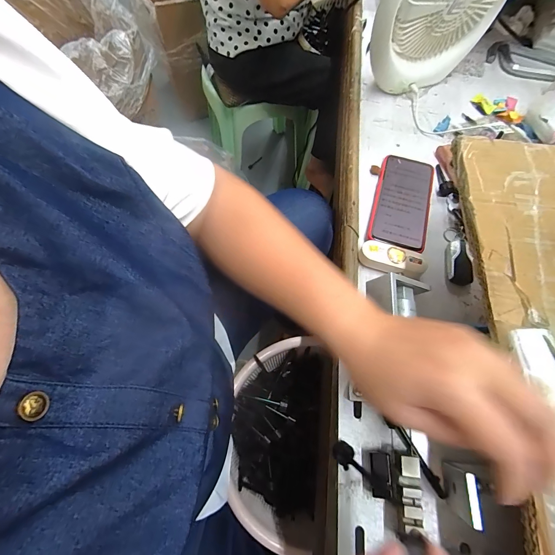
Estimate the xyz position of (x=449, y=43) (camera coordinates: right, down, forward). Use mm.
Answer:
(278, -379, 487)

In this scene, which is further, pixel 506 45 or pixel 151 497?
pixel 506 45

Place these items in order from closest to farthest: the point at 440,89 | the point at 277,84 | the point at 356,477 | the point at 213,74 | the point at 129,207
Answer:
the point at 129,207, the point at 356,477, the point at 440,89, the point at 277,84, the point at 213,74

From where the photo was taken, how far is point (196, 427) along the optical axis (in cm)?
22.8

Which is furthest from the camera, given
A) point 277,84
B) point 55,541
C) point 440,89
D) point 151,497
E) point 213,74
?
point 213,74

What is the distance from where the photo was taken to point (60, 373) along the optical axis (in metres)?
0.176

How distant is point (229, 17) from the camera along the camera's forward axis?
718 mm

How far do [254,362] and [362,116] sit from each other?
45.8 cm

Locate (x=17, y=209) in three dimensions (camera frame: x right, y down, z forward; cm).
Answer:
(-13.8, -3.6, 16.0)

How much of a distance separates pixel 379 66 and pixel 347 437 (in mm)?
568

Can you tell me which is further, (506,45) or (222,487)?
(506,45)

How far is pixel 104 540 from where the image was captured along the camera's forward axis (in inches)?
6.49

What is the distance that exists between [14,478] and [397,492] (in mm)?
282

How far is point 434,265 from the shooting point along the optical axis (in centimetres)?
41.3

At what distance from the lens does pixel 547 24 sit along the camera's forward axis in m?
0.588

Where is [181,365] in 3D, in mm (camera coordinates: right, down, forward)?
(-71, 65, 224)

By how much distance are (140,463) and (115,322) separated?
0.299 feet

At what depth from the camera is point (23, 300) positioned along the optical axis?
0.162 meters

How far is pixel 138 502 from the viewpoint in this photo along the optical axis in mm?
181

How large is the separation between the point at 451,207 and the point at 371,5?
47.2 cm

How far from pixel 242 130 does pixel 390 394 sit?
3.291 ft

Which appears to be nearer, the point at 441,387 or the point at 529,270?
the point at 441,387

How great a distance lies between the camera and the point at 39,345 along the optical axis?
167 mm
